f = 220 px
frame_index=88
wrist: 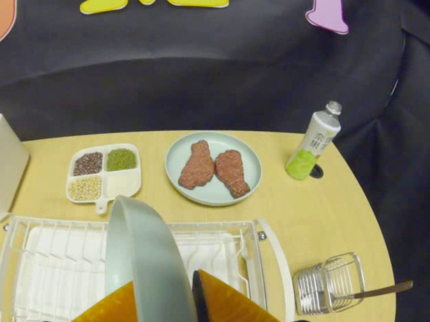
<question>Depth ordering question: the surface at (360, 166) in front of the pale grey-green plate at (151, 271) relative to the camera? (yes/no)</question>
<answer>No.</answer>
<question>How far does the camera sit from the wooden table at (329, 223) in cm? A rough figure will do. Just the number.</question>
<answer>42</answer>
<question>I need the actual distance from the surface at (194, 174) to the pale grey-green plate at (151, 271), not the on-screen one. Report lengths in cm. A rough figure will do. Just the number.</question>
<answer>37</answer>
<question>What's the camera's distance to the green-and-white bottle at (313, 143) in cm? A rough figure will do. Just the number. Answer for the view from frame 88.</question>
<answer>42</answer>
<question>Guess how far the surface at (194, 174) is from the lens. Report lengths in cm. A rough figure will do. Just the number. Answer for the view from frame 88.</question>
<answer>45</answer>
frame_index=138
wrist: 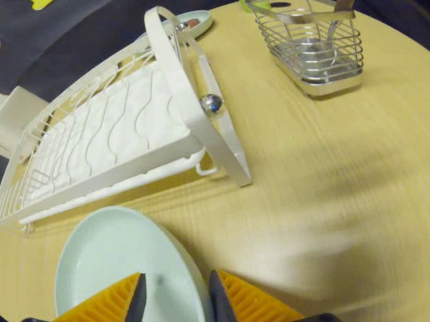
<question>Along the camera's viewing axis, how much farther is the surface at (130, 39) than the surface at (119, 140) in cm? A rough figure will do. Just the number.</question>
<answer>34</answer>
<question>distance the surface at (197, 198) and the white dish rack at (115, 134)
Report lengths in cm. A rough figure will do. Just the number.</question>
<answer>17</answer>
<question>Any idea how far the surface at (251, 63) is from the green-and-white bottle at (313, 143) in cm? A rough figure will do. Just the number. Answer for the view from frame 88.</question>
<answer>32</answer>
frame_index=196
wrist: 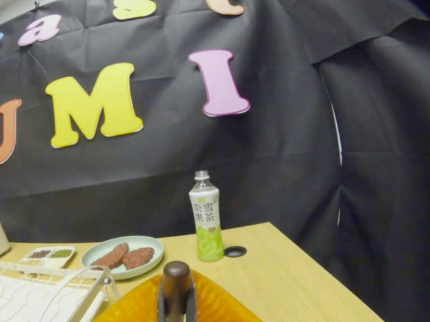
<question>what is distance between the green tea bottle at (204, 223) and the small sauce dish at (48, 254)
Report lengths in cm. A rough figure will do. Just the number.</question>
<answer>45</answer>
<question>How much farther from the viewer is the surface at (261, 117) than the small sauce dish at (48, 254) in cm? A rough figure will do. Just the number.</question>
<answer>34</answer>
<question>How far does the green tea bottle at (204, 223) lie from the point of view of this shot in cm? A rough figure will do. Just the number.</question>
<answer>42</answer>
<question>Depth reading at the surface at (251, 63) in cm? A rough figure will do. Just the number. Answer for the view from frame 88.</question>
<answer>57</answer>
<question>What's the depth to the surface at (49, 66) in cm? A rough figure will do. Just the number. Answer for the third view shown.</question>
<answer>63</answer>
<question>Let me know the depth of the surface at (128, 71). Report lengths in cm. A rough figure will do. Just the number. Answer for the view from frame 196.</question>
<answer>71</answer>
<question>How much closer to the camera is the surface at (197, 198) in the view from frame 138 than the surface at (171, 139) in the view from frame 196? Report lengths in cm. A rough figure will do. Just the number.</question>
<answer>54</answer>
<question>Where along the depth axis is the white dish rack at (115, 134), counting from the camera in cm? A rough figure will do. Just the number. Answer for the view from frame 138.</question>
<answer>28</answer>
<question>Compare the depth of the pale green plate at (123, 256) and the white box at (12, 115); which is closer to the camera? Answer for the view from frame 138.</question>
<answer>pale green plate</answer>
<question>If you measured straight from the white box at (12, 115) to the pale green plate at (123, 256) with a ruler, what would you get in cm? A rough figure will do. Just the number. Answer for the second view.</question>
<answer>56</answer>
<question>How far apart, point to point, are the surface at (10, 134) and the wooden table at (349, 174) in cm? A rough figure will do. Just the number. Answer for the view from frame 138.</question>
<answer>65</answer>
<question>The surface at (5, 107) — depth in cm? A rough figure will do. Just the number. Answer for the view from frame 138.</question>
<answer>37</answer>
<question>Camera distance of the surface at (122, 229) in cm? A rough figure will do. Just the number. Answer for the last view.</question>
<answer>69</answer>
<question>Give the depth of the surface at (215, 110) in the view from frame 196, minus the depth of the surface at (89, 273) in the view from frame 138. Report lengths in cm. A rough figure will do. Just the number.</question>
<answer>57</answer>
